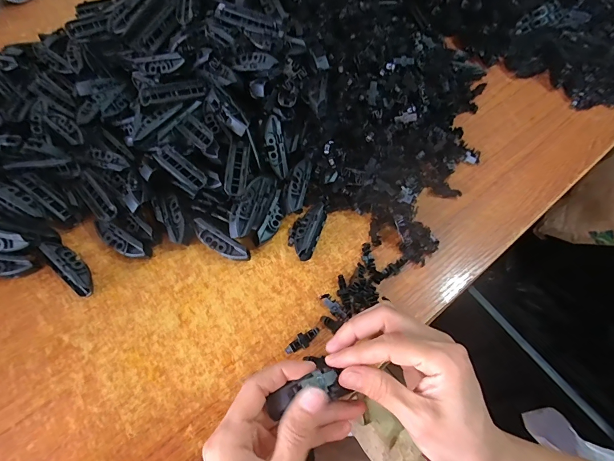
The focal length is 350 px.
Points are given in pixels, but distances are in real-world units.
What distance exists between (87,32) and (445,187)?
0.501 metres

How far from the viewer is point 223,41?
402mm

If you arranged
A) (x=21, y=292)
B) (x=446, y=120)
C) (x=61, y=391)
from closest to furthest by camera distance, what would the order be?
(x=61, y=391)
(x=21, y=292)
(x=446, y=120)

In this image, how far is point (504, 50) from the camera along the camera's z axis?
1.907ft

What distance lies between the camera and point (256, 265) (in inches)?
14.54

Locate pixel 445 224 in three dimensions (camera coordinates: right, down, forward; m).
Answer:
(0.161, -0.007, 0.407)

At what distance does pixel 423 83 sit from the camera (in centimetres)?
47.7

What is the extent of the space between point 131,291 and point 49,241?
0.097 metres

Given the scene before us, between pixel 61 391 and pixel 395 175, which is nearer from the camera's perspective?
pixel 61 391

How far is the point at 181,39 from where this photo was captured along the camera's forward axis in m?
0.415

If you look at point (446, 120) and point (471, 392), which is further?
point (446, 120)

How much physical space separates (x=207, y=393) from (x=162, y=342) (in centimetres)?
6.3

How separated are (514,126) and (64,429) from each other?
62.4cm

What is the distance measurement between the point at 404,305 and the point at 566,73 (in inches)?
18.59

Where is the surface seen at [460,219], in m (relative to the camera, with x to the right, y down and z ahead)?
(0.179, -0.013, 0.411)

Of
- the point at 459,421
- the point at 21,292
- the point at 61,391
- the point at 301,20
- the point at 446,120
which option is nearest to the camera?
the point at 459,421

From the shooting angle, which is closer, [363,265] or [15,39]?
[363,265]

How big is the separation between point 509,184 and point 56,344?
1.723ft

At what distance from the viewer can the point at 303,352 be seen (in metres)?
0.323

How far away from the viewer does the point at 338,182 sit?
0.410m

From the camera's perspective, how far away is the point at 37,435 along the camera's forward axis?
0.278m

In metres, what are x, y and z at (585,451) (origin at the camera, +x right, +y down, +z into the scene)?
(0.447, 0.356, 0.566)

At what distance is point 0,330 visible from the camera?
12.68 inches
